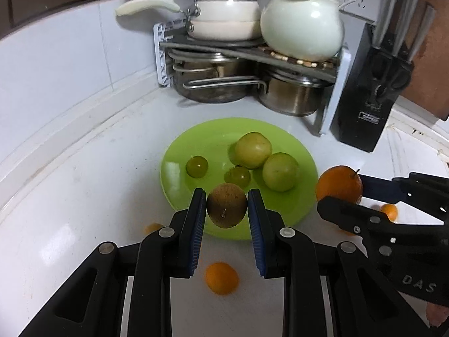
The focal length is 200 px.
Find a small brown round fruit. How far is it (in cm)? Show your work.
Position in the image: (227, 205)
Edges: (226, 182), (226, 228)
Span in the image = 228 - 182 = 46 px
Real span ≈ 2.8 cm
Depth = focal length * real span / span in the image = 200 * 2.8 / 46 = 12.2 cm
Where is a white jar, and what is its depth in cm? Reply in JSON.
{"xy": [301, 21], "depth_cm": 25.5}
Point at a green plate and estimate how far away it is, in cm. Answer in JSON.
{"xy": [196, 146], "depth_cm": 31.7}
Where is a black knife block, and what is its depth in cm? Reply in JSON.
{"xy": [369, 103], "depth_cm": 29.5}
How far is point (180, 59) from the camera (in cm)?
37.5
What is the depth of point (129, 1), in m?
0.32
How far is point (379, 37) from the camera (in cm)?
20.9
